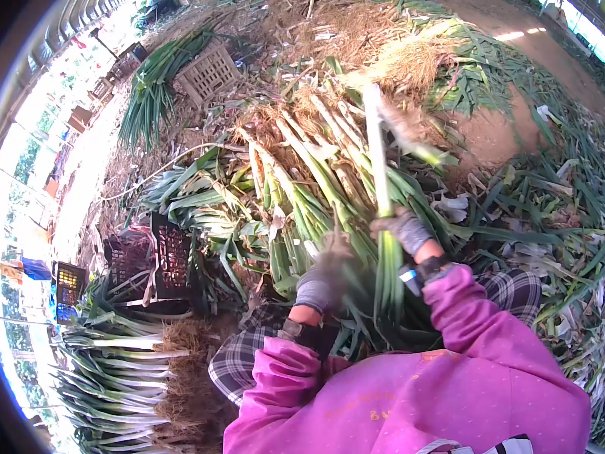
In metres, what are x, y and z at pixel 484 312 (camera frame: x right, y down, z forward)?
(0.282, 0.135, 0.264)

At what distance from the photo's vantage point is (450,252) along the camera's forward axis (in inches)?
24.13

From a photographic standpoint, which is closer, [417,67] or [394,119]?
[394,119]

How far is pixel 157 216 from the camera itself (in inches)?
30.42

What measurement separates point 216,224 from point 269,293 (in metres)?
0.320

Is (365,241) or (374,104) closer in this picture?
(374,104)

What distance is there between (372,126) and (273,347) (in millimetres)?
504

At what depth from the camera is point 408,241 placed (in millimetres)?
407

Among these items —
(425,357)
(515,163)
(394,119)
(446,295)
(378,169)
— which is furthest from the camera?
(515,163)

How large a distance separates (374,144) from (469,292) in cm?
36.5

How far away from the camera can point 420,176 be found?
31.46 inches

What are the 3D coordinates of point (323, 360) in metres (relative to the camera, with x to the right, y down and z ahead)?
(0.034, 0.254, 0.390)

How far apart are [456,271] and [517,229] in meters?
0.666

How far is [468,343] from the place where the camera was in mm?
253

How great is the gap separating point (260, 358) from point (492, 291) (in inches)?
18.14

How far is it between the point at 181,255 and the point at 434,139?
119.8 centimetres

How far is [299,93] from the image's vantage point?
26.82 inches

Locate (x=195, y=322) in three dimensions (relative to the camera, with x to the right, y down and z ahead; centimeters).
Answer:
(-44.4, 37.6, 81.7)

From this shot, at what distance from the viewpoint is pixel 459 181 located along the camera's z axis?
781 mm

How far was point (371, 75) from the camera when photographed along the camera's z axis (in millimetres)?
786

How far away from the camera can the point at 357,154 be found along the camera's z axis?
642 mm

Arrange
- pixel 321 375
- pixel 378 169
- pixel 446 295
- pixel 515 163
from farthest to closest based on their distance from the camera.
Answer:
pixel 515 163
pixel 378 169
pixel 321 375
pixel 446 295

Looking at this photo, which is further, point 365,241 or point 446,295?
point 365,241
